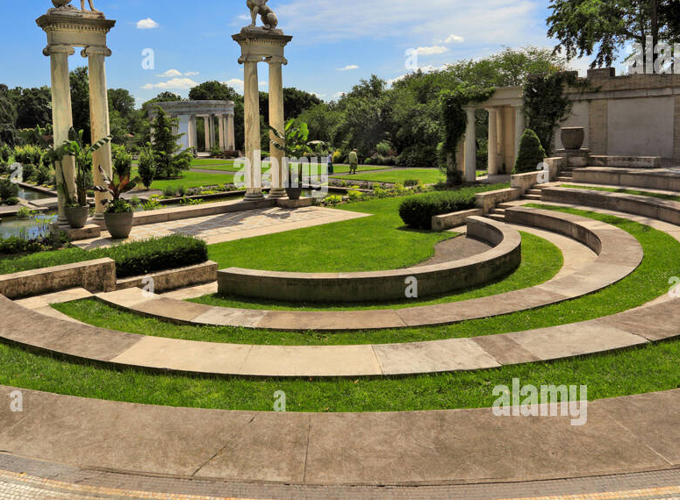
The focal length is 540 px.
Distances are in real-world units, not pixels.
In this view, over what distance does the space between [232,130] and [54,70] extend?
2378 inches

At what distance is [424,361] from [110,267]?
24.3 ft

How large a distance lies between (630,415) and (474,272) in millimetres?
6753

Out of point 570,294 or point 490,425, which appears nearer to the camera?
point 490,425

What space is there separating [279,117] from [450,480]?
22.2m

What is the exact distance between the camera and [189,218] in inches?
850

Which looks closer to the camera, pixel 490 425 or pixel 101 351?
pixel 490 425

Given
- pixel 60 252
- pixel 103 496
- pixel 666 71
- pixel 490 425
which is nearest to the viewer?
pixel 103 496

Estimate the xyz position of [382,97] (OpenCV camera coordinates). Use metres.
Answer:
(4.66, -17.64, 62.04)

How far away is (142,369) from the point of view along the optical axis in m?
6.50

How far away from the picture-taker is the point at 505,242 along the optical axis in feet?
45.6

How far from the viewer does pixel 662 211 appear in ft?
56.0

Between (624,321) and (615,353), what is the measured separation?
3.96 feet

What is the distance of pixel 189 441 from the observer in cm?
473

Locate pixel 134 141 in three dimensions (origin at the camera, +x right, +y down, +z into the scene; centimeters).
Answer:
(-2236, -1178, 5584)

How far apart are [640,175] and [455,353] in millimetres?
18029

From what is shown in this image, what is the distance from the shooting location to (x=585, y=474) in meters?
4.47

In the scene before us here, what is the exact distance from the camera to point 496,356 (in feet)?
23.0

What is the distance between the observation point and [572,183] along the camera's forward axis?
23215 millimetres

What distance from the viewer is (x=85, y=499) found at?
3.91 meters

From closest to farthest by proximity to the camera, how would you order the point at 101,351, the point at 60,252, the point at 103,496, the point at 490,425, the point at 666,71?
the point at 103,496 → the point at 490,425 → the point at 101,351 → the point at 60,252 → the point at 666,71

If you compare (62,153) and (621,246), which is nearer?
(621,246)

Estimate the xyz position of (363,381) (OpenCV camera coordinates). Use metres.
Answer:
(0.24, 1.49, 6.39)
